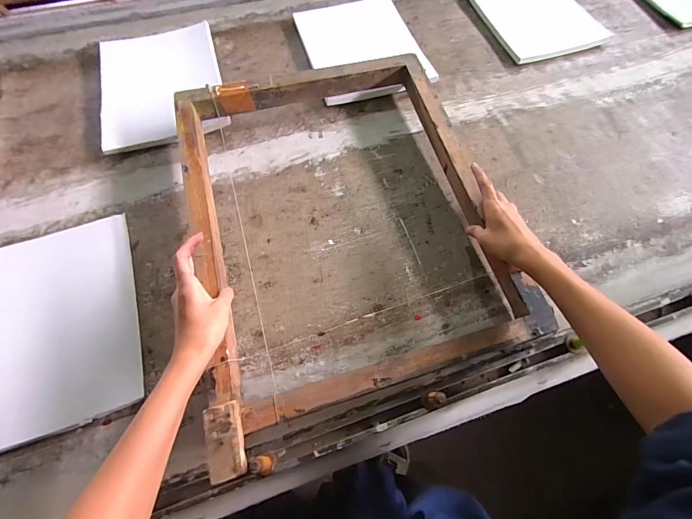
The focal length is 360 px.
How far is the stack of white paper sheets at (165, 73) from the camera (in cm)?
64.4
